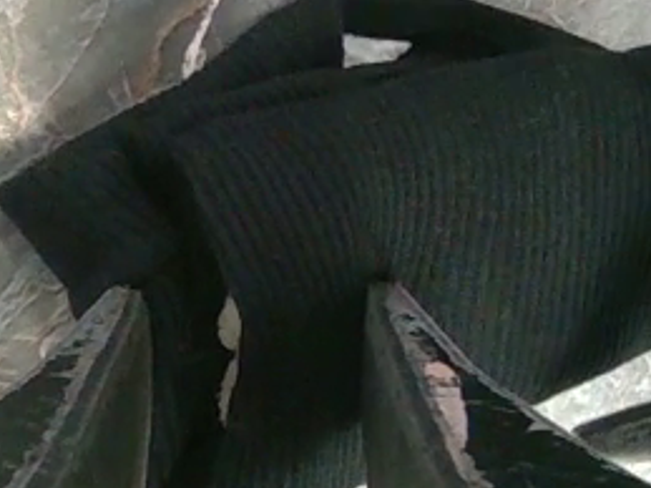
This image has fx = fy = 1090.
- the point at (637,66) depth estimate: 6 inches.
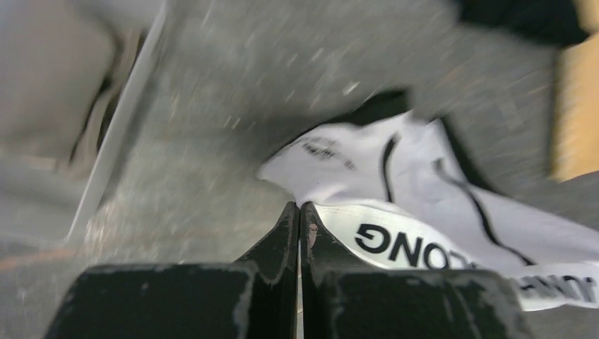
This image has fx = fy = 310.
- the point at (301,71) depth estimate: 11 inches.
